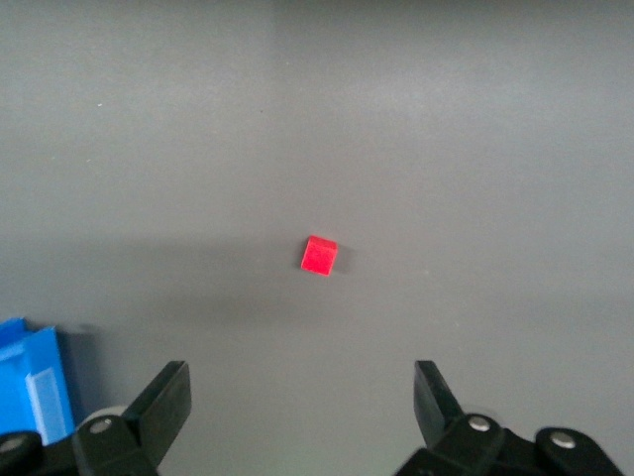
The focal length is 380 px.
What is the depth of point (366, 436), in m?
0.565
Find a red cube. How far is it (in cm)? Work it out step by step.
Position in the image: (320, 255)
Opposite edges: (315, 272), (324, 239)
Size in the image = √((324 − 315)² + (272 − 239)²) = 34 px
Actual size ≈ 4.2 cm
Depth = focal length × actual size / size in the image = 380 × 4.2 / 34 = 46.9 cm
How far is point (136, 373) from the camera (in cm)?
55.0
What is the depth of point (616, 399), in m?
0.538
